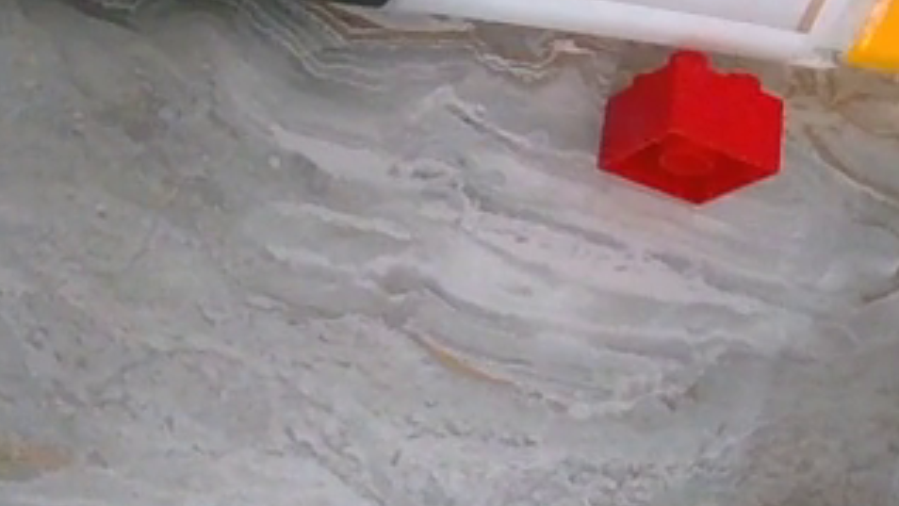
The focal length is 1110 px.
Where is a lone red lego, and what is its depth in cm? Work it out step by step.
Position in the image: (691, 125)
Edge pixels: (613, 96), (778, 162)
Span in pixels = √((778 − 613)² + (162 − 96)²) = 178 px
True span ≈ 4.4 cm
Depth = focal length × true span / span in pixels = 1110 × 4.4 / 178 = 27.4 cm
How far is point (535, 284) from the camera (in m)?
0.26
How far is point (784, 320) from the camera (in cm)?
29.0
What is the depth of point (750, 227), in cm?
29.3
